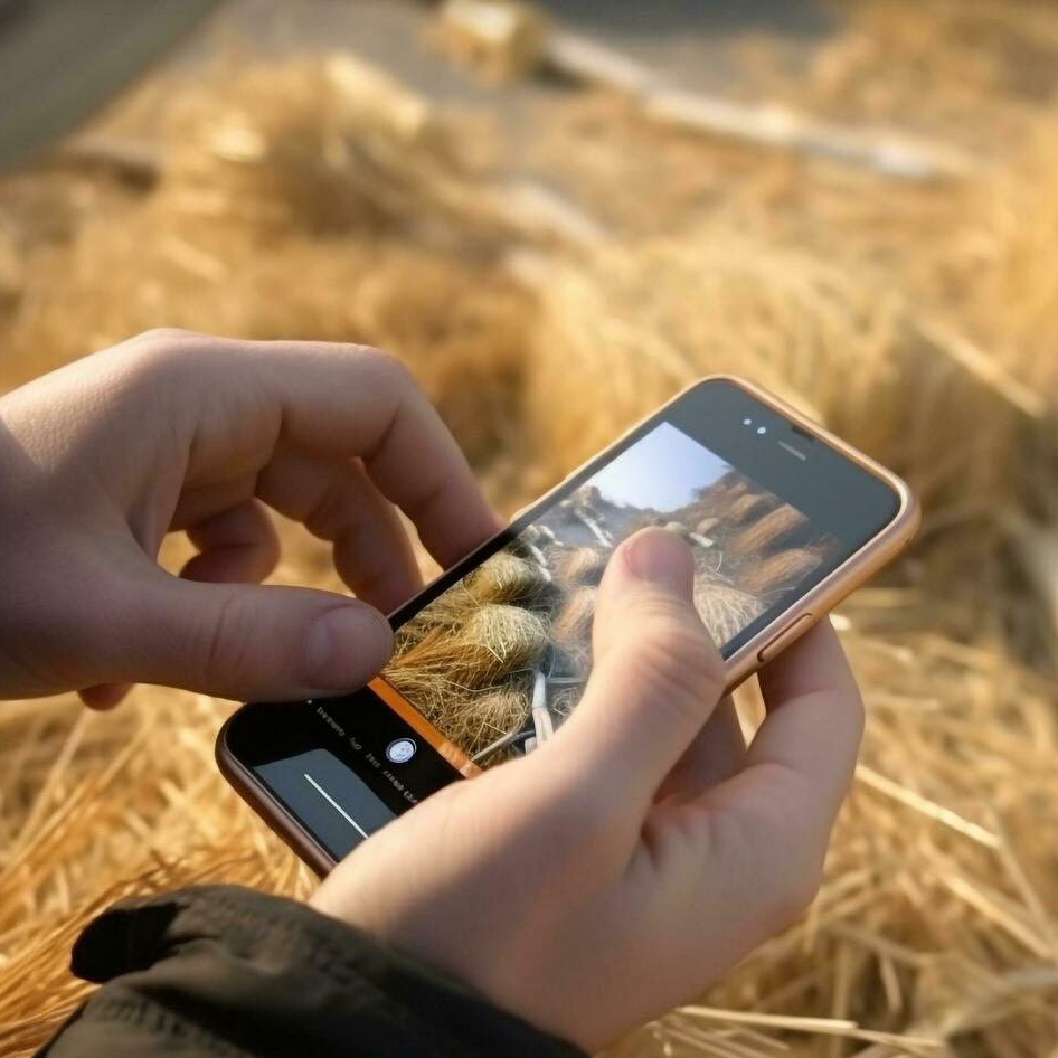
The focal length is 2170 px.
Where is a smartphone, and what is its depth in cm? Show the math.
Location: (538, 607)
Endpoints: (245, 797), (855, 452)
Apparent span = sqrt((855 - 245)**2 + (797 - 452)**2) = 701 px
Real span ~ 14.3 cm
Distance = focal length * real span / apparent span = 2170 * 14.3 / 701 = 44.3 cm
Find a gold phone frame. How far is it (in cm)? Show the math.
Location: (738, 657)
Endpoints: (248, 801), (899, 479)
Apparent span = sqrt((899 - 248)**2 + (801 - 479)**2) = 726 px
Real span ~ 14.2 cm
Distance = focal length * real span / apparent span = 2170 * 14.2 / 726 = 42.4 cm
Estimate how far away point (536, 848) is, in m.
0.346
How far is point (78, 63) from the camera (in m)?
0.268
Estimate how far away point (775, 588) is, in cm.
43.9
